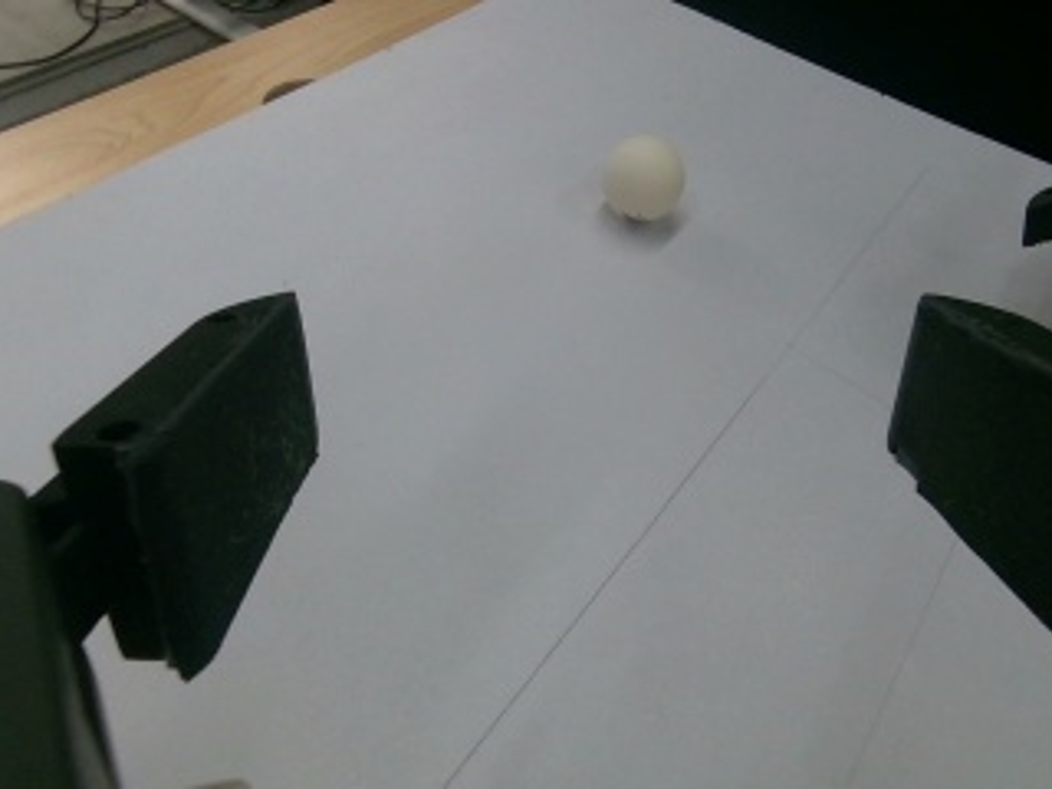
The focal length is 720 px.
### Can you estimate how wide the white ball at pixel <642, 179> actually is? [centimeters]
3.6 centimeters

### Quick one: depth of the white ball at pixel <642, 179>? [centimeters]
32.9 centimeters

